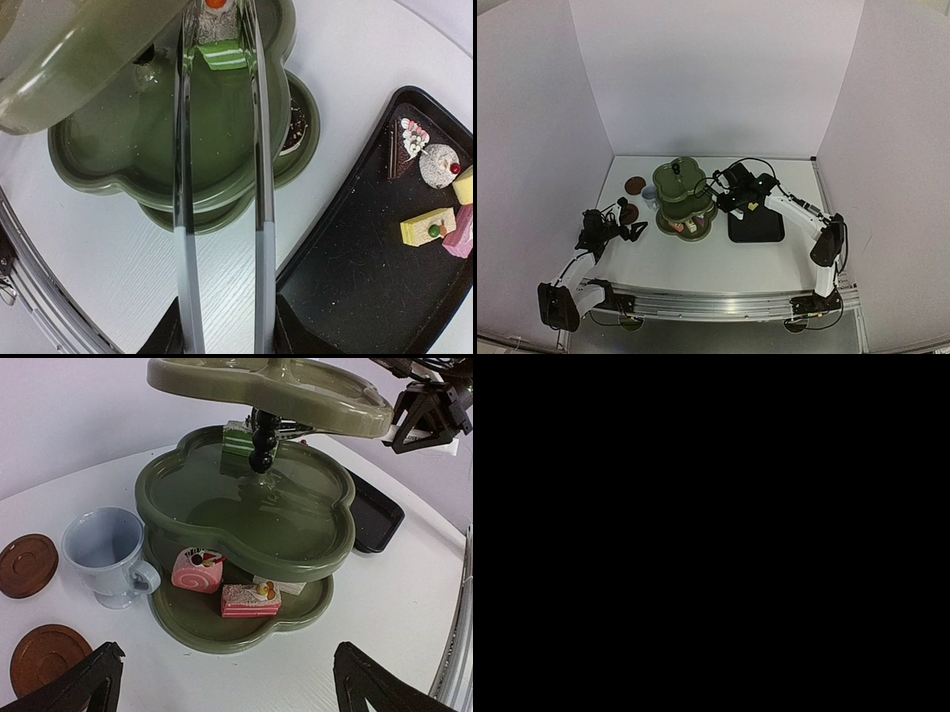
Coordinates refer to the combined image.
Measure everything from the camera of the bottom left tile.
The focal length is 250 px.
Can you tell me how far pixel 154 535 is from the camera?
0.351m

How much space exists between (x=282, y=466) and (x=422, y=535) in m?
0.458

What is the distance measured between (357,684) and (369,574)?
13.88 inches

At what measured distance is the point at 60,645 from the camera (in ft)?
0.698

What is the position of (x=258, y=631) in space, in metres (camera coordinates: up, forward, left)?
(-0.116, 0.271, -0.034)

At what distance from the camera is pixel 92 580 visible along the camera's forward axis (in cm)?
21.8

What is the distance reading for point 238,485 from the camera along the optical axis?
9.93 inches

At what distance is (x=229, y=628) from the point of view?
0.897 feet

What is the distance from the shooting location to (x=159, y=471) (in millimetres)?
251

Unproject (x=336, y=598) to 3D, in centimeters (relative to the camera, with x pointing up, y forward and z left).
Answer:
(-9.8, 33.0, -15.3)

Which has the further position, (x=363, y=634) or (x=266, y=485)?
(x=363, y=634)

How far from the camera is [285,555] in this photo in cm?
19.5

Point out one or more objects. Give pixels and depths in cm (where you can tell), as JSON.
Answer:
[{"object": "pink slab cake", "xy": [251, 602], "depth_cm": 26.8}, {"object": "stand", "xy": [244, 568]}, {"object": "pink roll cake", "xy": [197, 570], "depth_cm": 27.5}]

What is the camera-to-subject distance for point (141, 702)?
200mm

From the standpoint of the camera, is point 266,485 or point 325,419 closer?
point 325,419

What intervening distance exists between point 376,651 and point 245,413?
0.667 metres

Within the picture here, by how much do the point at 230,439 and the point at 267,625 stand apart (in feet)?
0.731
